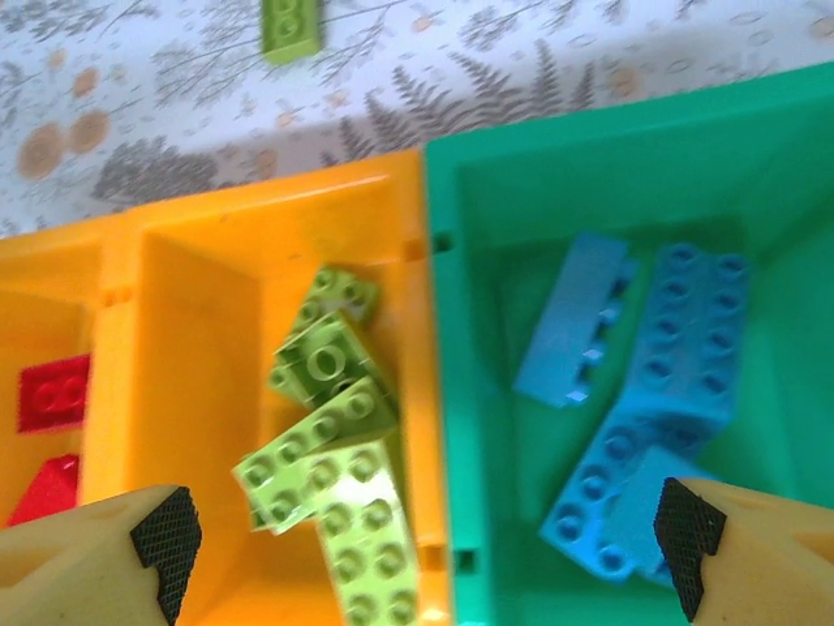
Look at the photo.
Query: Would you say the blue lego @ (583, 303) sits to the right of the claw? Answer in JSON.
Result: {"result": true}
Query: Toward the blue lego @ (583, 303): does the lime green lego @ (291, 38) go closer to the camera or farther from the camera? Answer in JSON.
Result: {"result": "closer"}
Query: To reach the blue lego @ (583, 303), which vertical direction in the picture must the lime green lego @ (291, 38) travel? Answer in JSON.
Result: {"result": "down"}
